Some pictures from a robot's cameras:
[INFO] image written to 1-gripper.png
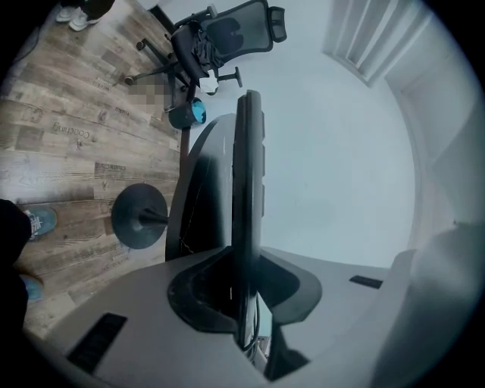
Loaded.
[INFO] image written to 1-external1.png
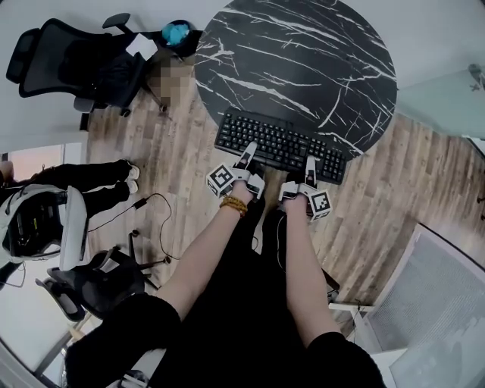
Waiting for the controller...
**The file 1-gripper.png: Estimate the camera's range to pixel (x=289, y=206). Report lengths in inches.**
Roughly 31.6 inches from the viewpoint.

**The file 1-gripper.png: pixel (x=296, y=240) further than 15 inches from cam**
Yes

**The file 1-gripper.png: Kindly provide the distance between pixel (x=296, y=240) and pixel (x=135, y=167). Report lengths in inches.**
~49.9 inches

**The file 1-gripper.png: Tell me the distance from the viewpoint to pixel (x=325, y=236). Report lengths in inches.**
Its depth is about 29.3 inches.

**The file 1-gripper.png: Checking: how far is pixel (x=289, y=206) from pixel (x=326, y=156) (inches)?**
That's roughly 18.7 inches.

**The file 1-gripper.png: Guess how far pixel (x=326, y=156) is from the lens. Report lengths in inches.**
The camera is 28.6 inches from pixel (x=326, y=156).

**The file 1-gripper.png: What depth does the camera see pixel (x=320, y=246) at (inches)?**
Roughly 29.6 inches from the viewpoint.

